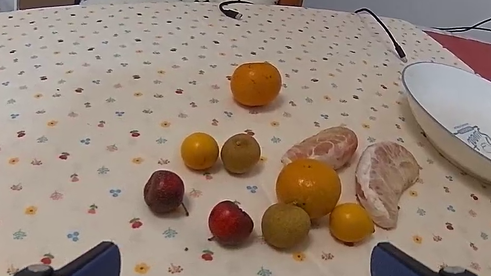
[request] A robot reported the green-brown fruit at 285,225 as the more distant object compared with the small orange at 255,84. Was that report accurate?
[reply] no
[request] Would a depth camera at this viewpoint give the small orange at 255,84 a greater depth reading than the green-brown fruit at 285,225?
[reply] yes
